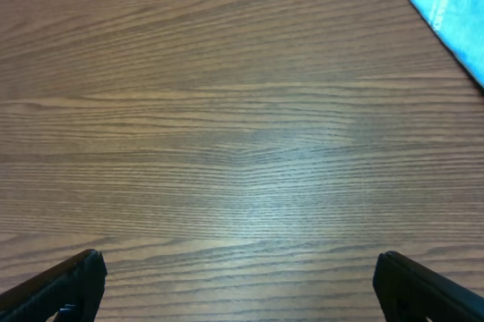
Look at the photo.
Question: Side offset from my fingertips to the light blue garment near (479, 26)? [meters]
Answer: Looks like 0.23 meters to the right.

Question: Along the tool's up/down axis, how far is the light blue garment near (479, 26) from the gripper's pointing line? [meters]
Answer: About 0.07 meters up.

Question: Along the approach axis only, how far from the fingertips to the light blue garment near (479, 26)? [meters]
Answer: 0.23 meters along the approach axis.

